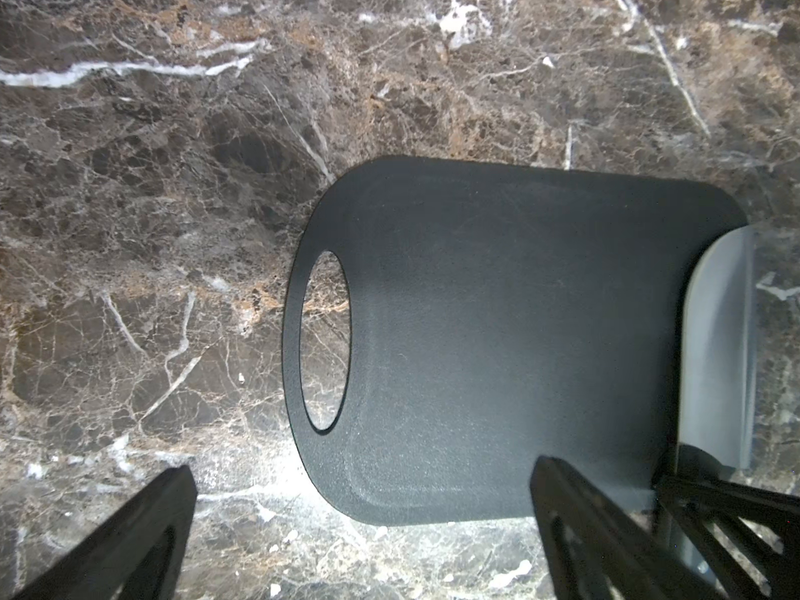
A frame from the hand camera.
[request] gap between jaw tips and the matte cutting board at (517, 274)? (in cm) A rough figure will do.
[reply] approx 17 centimetres
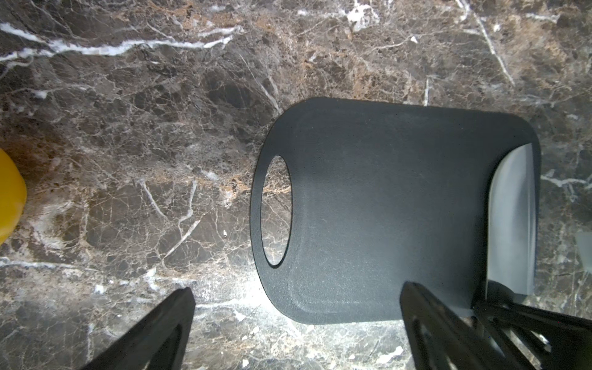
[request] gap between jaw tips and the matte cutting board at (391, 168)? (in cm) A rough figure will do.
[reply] approx 17 centimetres
